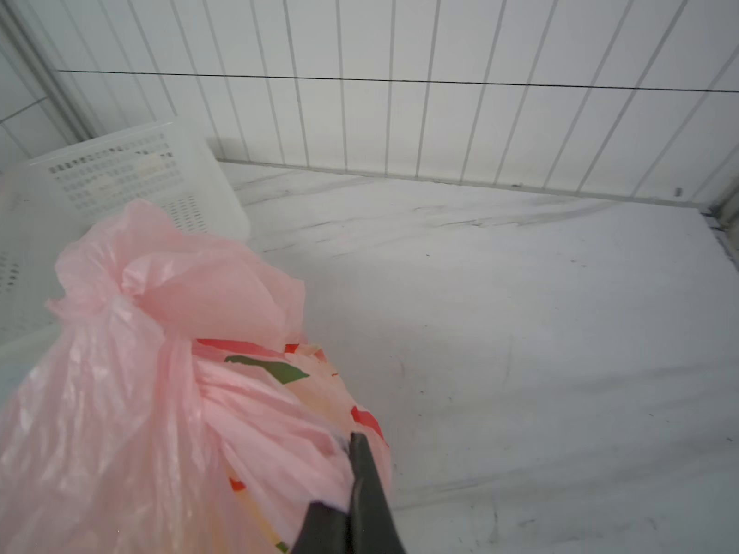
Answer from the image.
> how far past pixel (395, 452) is pixel (394, 279), depth-wise
Options: 6cm | 3cm | 1cm | 13cm
13cm
> Determine the distance from pixel (575, 107) to pixel (454, 101).
Options: 28cm | 50cm | 16cm | 9cm
16cm
> For this image, determine the depth of pixel (260, 102).
Options: 29cm | 54cm | 16cm
54cm
> Depth estimate for pixel (454, 101), please.
Options: 287cm | 86cm | 47cm | 157cm
47cm
> Would you say pixel (575, 107) lies more than 100cm from where the camera is?
Options: No | Yes
No
> How far back from the lens is pixel (546, 106)?
Options: 45cm | 98cm
45cm
> Tell me the distance from the viewpoint to pixel (57, 162).
Options: 23cm | 43cm | 7cm | 12cm
43cm
